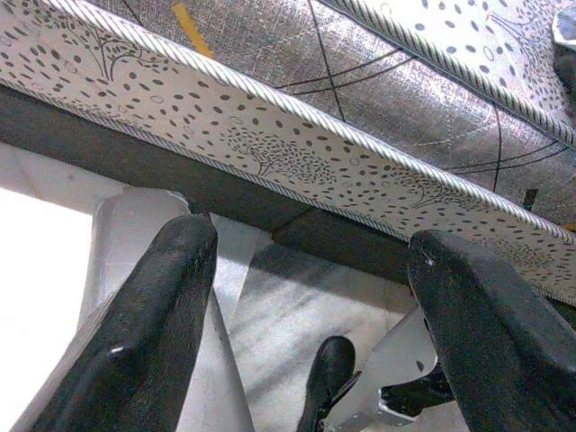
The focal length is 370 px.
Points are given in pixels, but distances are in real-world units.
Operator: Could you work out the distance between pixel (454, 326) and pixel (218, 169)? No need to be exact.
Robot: 33 cm
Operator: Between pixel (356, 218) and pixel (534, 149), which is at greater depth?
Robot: pixel (356, 218)
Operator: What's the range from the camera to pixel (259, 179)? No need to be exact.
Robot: 38 cm
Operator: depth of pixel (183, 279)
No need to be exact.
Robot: 7 cm
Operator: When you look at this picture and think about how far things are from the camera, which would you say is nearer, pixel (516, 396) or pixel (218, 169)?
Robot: pixel (516, 396)
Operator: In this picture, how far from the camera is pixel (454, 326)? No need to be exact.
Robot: 8 cm
